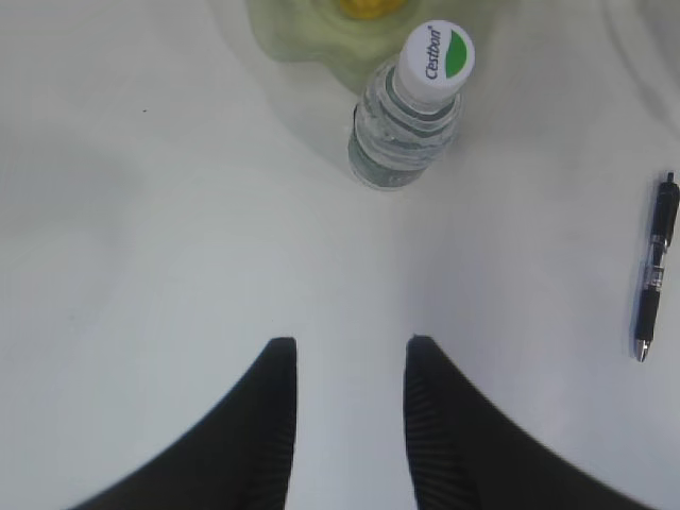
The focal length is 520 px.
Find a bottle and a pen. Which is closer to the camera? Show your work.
Bottle: pixel (407, 112), depth ≈ 26.2 cm
Pen: pixel (669, 193), depth ≈ 40.4 cm
Comparison: 26.2 < 40.4
Answer: bottle
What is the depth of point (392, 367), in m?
0.39
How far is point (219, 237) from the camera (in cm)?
39.5
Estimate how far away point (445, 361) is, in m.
0.10
